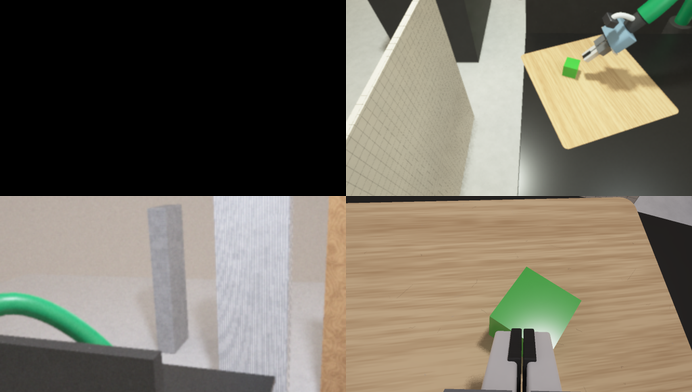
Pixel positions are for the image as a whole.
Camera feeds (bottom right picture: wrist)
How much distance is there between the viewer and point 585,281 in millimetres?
254

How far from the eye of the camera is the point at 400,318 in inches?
8.66

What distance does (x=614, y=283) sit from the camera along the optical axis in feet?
0.844

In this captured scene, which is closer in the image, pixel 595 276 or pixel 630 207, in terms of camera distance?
pixel 595 276

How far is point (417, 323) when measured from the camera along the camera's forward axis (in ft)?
0.721

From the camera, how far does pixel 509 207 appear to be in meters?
0.280

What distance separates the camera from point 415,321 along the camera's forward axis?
0.220 meters

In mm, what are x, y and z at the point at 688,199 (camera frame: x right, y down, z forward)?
(846, -469, 1305)

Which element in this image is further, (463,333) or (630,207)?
(630,207)

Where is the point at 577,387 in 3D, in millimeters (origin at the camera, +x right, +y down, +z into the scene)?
(47, 76, 213)

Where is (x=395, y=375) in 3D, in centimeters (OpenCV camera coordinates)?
(-9.4, 6.2, 20.2)

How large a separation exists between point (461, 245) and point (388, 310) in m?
0.087

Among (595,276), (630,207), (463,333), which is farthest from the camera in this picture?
(630,207)

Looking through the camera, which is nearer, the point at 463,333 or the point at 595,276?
the point at 463,333

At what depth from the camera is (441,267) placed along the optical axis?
0.243 metres

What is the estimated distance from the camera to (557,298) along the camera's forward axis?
7.49 inches

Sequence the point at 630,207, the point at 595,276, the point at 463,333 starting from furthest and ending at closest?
the point at 630,207, the point at 595,276, the point at 463,333

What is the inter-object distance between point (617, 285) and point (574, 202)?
0.348 ft

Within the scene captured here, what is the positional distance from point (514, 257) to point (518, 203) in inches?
2.71

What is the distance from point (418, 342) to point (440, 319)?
2.5cm

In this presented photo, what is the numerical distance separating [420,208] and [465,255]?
0.072m

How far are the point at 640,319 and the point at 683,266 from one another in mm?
85

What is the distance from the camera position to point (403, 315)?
0.221m
